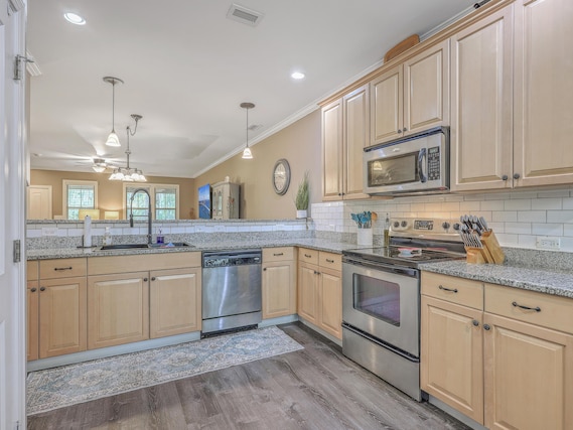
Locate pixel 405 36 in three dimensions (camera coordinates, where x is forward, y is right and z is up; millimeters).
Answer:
(2609, 968, 1456)

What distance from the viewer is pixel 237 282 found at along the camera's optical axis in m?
3.13

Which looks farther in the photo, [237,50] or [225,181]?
[225,181]

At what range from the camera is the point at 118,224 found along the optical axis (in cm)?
305

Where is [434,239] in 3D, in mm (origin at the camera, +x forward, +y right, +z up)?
(2556, 1180, -194)

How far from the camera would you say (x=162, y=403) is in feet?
6.70

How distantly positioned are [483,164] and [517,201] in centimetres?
38

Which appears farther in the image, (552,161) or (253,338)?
(253,338)

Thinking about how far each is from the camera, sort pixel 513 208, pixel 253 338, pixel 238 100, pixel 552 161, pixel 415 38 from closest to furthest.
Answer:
pixel 552 161 < pixel 513 208 < pixel 415 38 < pixel 253 338 < pixel 238 100

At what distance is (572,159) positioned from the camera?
1597mm

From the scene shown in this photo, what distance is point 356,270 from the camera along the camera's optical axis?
2.53 metres

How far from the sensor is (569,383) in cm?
136

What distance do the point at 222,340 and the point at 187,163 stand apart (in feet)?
20.8

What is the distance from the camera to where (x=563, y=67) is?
1623 millimetres

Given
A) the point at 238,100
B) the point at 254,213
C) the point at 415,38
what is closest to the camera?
the point at 415,38

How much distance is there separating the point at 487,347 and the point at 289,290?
79.5 inches

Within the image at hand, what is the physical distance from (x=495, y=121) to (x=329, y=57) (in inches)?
63.0

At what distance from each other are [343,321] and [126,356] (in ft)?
6.09

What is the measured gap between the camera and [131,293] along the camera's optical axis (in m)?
2.67

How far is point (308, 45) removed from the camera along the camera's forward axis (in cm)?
271

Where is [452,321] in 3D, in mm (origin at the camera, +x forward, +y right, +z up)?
(1827, 946, -610)

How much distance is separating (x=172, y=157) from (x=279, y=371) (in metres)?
6.35

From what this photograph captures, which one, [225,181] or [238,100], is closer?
[238,100]
